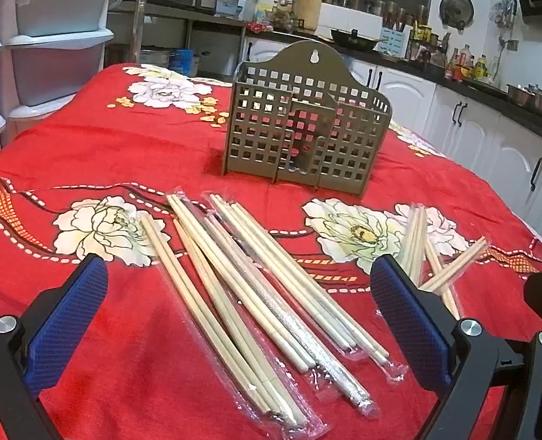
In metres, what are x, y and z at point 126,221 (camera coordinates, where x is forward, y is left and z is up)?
(0.248, 0.118, -0.004)

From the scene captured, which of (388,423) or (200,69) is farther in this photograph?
(200,69)

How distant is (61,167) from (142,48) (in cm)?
82.2

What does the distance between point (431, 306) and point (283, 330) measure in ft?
0.40

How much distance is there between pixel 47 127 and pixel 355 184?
0.42 metres

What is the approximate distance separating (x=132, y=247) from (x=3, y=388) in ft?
0.61

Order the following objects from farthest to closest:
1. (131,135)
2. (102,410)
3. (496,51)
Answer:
(496,51)
(131,135)
(102,410)

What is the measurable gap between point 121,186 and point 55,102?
20.79 inches

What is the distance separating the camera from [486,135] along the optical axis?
3.636 feet

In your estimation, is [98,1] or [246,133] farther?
[98,1]

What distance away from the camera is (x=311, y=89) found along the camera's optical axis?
37.7 centimetres

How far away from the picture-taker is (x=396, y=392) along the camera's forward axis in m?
0.16

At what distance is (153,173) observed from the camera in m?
0.32

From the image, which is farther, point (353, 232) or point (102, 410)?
point (353, 232)

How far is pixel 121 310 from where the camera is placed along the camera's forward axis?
17.4 cm

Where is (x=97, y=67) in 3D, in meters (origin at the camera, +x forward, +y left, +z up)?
(0.702, 0.466, 0.401)

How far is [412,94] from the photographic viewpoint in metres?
1.75

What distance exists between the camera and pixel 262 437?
0.426 ft

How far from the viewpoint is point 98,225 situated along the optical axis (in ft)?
0.76

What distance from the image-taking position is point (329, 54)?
0.35 meters

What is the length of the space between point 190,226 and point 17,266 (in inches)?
5.64

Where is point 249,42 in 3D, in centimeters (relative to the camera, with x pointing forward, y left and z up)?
(175.6, 11.3, 108.1)

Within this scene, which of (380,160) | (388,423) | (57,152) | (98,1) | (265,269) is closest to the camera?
(388,423)
